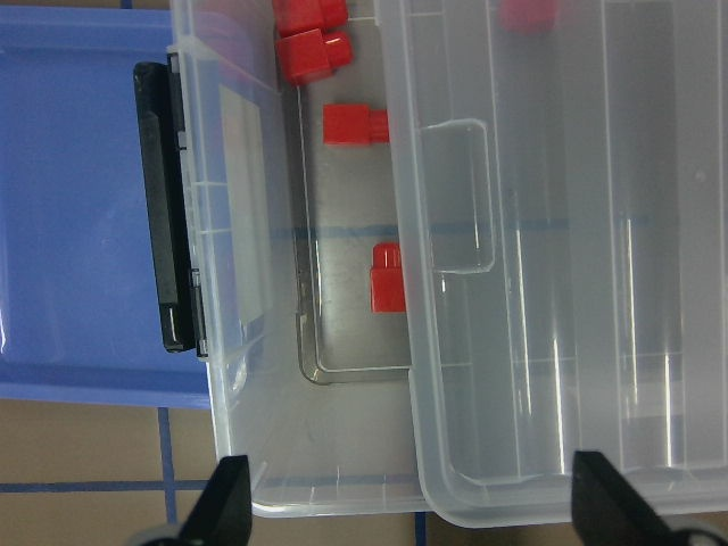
Relative to the claw's center line in the wrist camera, how far up or down is the red block at (383, 276)? A rough figure will do.
Answer: 25 millimetres up
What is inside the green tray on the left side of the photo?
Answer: The tray on the left is blue, not green, and no loose items can be seen in the part of it that's in view.
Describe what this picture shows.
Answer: A clear plastic container with its lid partly covering it holds several red blocks, with a blue tray to its left and a gripper's black fingers at the bottom.
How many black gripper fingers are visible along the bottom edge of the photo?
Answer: Two black gripper fingers are visible along the bottom edge.
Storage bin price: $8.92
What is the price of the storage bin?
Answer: The storage bin costs $8.92.
